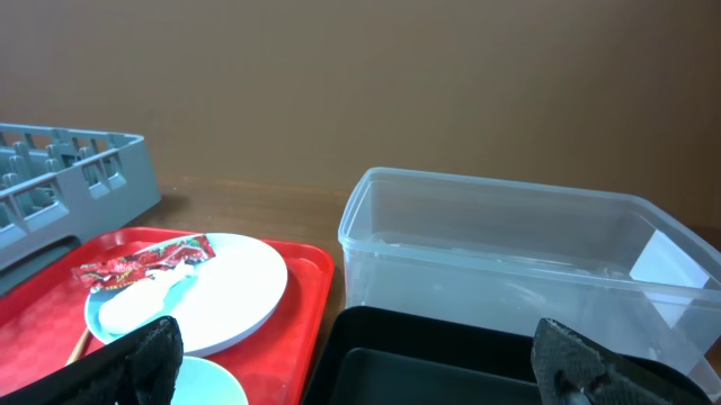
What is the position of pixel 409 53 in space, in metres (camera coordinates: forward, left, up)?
(0.531, -0.076, 0.216)

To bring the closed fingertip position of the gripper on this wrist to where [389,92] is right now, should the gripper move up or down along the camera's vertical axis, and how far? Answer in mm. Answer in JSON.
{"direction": "up", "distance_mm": 202}

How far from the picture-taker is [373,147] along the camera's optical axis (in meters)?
0.602

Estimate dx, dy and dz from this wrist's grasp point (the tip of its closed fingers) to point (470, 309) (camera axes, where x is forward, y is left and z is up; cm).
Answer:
(20.4, -9.3, -5.4)

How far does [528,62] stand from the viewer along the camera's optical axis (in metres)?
0.512

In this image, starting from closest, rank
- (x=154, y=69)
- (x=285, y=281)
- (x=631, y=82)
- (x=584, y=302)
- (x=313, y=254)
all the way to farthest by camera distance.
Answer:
(x=584, y=302) → (x=285, y=281) → (x=313, y=254) → (x=631, y=82) → (x=154, y=69)

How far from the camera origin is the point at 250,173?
0.656 metres

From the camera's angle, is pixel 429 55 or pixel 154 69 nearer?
pixel 429 55

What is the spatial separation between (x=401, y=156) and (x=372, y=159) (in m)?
0.049

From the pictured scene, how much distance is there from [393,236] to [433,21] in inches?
11.98

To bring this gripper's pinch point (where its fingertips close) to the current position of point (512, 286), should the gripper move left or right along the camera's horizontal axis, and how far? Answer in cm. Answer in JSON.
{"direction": "right", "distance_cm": 11.9}

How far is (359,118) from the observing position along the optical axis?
584 millimetres

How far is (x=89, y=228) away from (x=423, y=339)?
41.8cm

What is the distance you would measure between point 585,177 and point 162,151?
2.369ft

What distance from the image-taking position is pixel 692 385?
255 millimetres

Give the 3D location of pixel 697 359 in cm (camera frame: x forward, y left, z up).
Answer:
(29.0, -27.2, -12.6)

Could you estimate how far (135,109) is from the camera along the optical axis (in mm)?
635

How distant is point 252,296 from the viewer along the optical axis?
374mm

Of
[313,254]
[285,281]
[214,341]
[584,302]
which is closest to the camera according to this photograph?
[584,302]

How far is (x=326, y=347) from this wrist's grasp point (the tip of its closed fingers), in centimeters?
19.9

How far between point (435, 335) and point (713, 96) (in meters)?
0.531

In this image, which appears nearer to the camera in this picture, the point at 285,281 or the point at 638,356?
the point at 638,356

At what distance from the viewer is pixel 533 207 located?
0.426 meters

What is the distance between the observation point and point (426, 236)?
0.477 meters

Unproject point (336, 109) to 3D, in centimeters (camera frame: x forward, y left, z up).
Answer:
(58.3, 3.3, 14.7)

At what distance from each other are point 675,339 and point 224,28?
0.641 m

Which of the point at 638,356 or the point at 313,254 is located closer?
the point at 638,356
